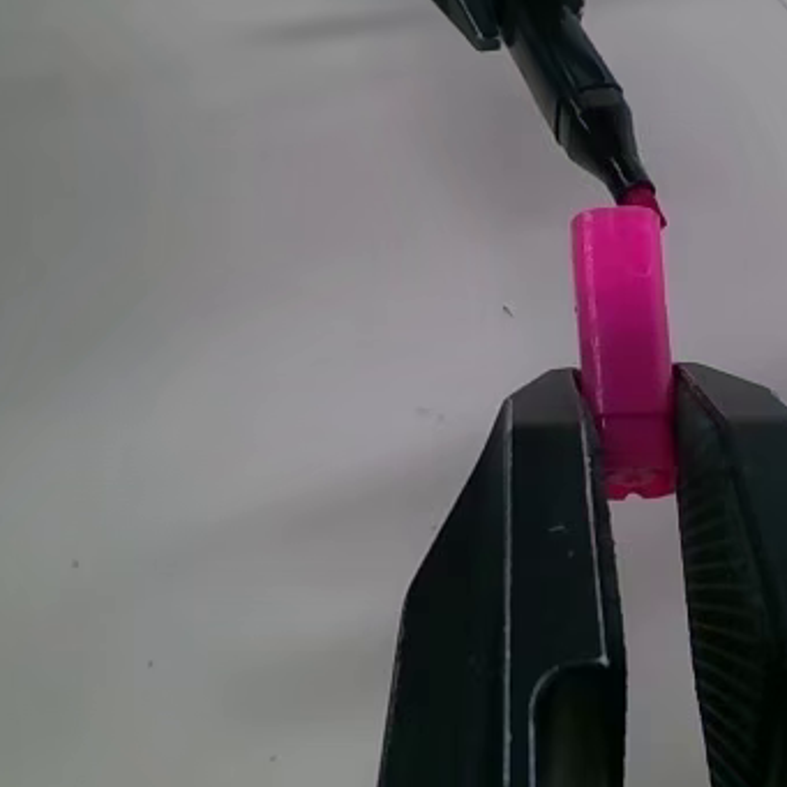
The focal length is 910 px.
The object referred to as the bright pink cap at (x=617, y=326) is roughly 3 centimeters long.
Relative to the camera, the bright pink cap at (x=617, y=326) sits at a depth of 10 centimeters.
